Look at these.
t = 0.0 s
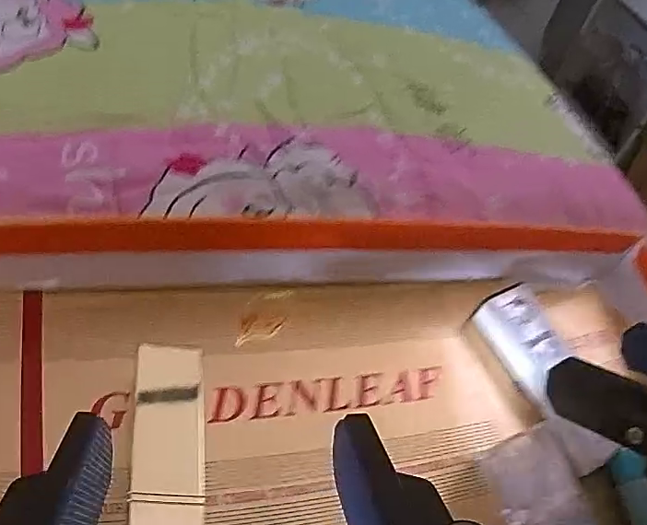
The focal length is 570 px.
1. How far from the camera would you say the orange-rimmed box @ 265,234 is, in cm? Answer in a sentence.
It's about 17.4 centimetres away.
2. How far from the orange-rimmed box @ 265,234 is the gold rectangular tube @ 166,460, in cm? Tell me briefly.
Approximately 7.6 centimetres.
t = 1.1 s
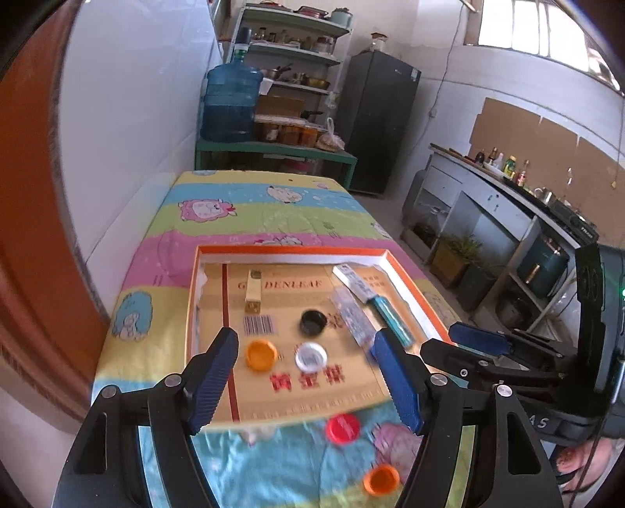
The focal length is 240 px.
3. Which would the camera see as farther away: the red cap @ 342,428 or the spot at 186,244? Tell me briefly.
Looks like the spot at 186,244.
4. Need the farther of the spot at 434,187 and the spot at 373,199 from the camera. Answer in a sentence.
The spot at 373,199 is further.
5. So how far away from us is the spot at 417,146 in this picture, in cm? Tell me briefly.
Looks like 202.8 centimetres.
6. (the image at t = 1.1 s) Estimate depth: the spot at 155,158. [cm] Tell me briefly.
Maybe 37.7 centimetres.
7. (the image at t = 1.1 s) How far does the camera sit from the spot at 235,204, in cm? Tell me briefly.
Around 48.7 centimetres.
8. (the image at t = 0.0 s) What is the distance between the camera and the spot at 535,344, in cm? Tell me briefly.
Somewhere near 20.3 centimetres.
